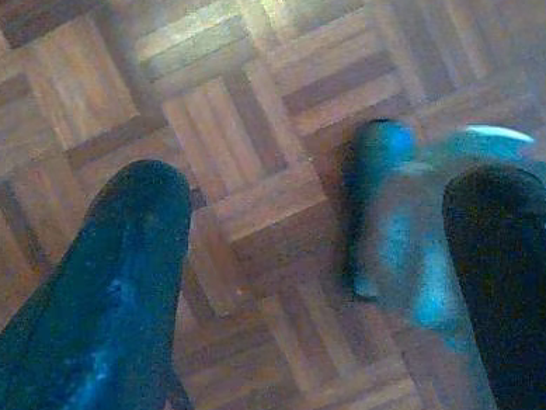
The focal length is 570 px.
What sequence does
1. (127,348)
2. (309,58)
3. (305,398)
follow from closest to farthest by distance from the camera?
(127,348), (309,58), (305,398)

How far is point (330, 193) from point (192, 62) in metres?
0.208

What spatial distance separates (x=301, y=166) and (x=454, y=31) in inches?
8.52

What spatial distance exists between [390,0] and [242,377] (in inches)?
17.95

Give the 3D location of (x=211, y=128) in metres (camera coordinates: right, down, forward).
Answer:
(-0.068, -0.084, 0.630)

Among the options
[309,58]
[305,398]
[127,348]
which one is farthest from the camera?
[305,398]

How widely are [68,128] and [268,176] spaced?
23.3 centimetres

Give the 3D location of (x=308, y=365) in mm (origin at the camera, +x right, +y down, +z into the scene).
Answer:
(41, 185, 679)

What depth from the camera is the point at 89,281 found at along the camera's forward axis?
65 millimetres

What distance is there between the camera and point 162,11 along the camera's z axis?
0.613 m

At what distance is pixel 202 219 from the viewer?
651 mm

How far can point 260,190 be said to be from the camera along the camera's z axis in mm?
638

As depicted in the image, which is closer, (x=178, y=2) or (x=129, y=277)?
(x=129, y=277)

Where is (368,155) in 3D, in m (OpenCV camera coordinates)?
(0.101, -0.053, 0.605)

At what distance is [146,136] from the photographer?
638 millimetres

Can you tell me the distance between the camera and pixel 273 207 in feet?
2.103

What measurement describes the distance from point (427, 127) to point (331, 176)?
11.5 centimetres

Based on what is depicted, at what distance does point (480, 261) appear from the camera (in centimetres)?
9.0

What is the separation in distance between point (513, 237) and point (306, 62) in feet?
1.817

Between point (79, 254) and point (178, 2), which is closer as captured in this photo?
point (79, 254)

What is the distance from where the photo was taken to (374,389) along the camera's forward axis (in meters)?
0.681

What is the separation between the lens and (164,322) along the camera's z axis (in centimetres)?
7.9
